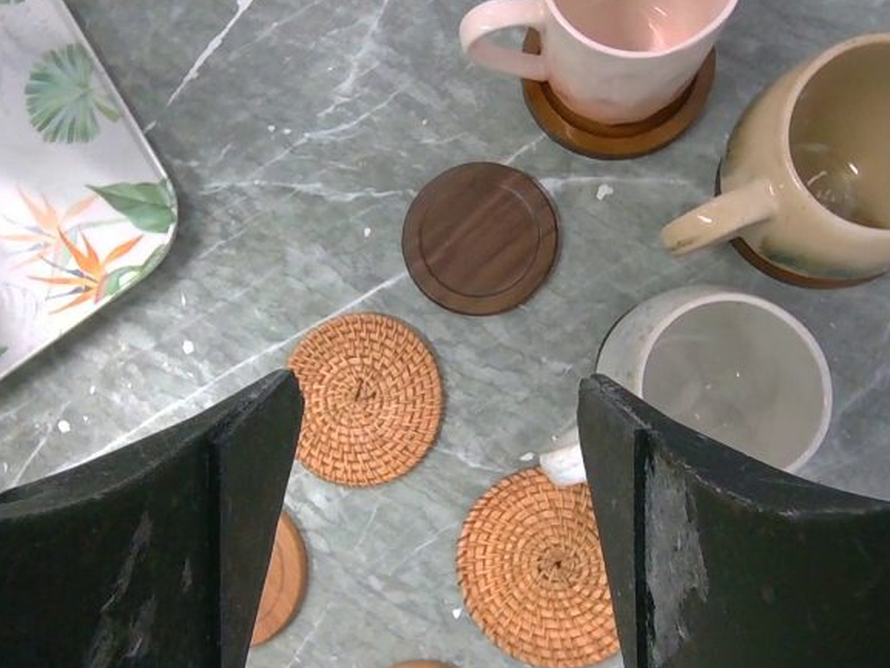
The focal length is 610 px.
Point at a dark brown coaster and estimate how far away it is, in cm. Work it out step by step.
Location: (478, 229)
Edge pixels: (403, 239), (557, 239)
Size in pixels = 557 − 403 = 154 px
Real size ≈ 8.9 cm
Distance from the camera = focal length × real size ÷ size in pixels = 610 × 8.9 ÷ 154 = 35.3 cm
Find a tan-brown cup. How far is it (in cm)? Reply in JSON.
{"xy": [832, 167], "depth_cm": 31.7}
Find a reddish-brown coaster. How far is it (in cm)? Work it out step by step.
Location: (366, 369)
Edge pixels: (360, 313), (374, 484)
Size in pixels = √((374 − 360)² + (484 − 313)²) = 172 px
Real size ≈ 9.8 cm
Distance from the camera = focal length × real size ÷ size in pixels = 610 × 9.8 ÷ 172 = 34.8 cm
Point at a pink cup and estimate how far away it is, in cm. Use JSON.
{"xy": [630, 17], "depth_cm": 33.6}
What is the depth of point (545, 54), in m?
0.310
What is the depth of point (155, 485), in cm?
8.1
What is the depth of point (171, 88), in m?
0.392
